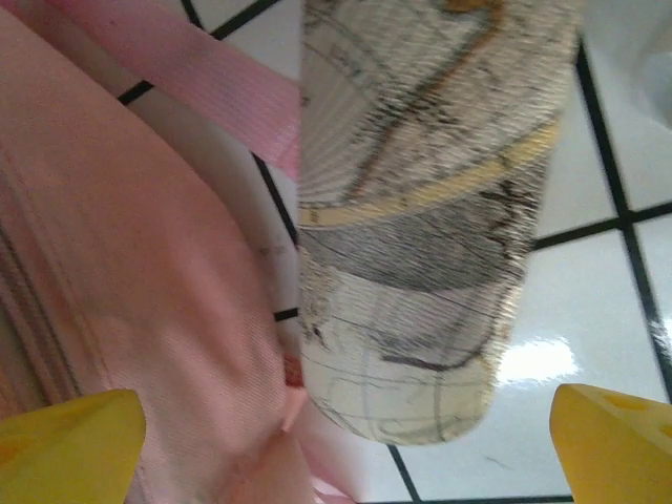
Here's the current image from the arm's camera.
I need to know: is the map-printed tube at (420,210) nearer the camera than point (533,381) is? yes
